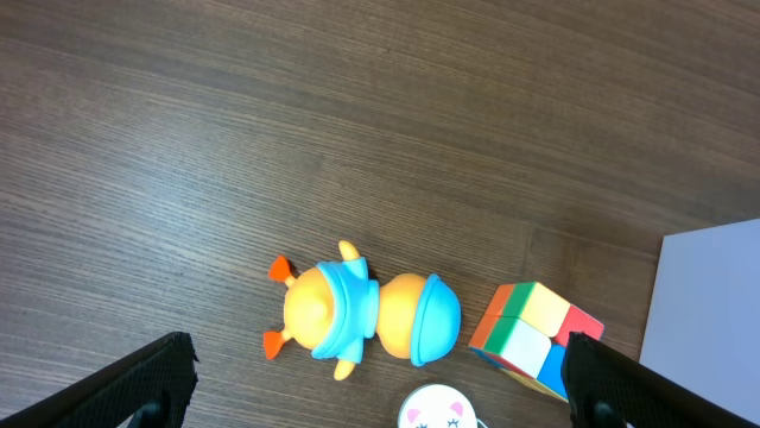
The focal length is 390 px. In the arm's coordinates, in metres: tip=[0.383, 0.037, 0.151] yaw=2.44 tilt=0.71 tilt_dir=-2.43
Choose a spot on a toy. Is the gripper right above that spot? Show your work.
Toy: pixel (339, 308)
Where the gripper would land: (349, 329)
Gap right in the picture ≈ -0.006 m
Gap up in the picture ≈ 0.012 m
Picture right, in the arm's axes = (cos(yaw), sin(yaw)) = (cos(2.44), sin(2.44)) = (-0.764, 0.645)
Picture up, in the arm's axes = (-sin(yaw), cos(yaw)) = (-0.645, -0.764)
Move = gap right × picture right + gap up × picture up = -0.006 × (-0.764, 0.645) + 0.012 × (-0.645, -0.764) = (-0.003, -0.013) m
Target = tip + move = (0.383, 0.037) + (-0.003, -0.013) = (0.380, 0.024) m
Length of the move = √((-0.003)² + (-0.013)²) = 0.013 m
Lined up (within 0.02 m)? 0.013 < 0.02, so yes
